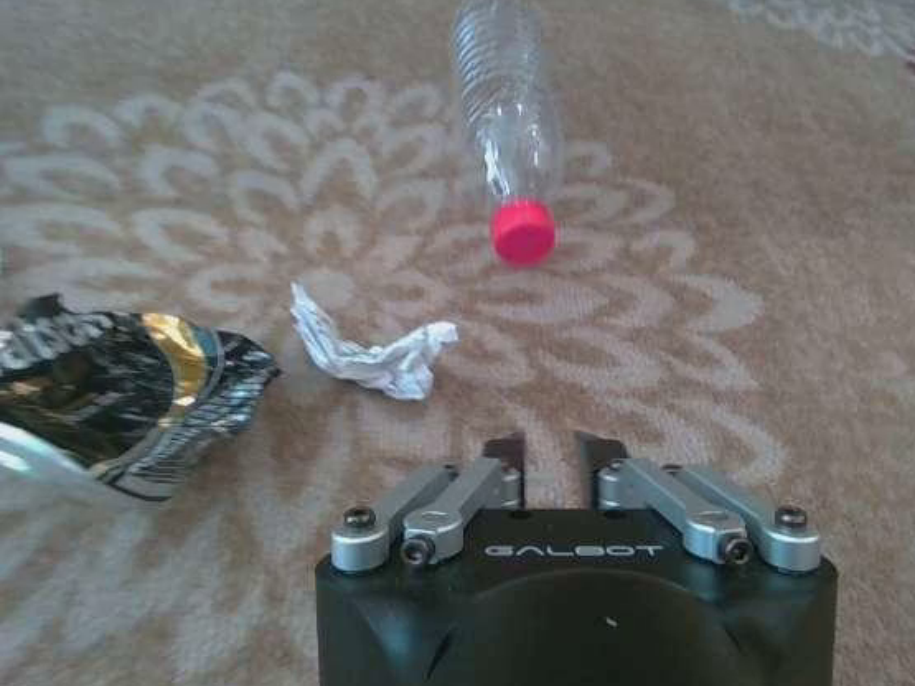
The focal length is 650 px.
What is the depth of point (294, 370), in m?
0.282
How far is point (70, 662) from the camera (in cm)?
19.6
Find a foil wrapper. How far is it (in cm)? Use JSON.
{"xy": [116, 389], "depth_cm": 22.9}
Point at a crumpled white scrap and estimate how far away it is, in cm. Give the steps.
Pixel: (371, 355)
Opposite edges: (293, 327), (434, 363)
Size in pixels = sqrt((434 - 293)^2 + (363 - 327)^2) = 146 px
Actual size: about 6.3 cm
Distance from the camera = focal length * actual size / size in pixels = 650 * 6.3 / 146 = 28.0 cm
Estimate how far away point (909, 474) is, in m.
0.288
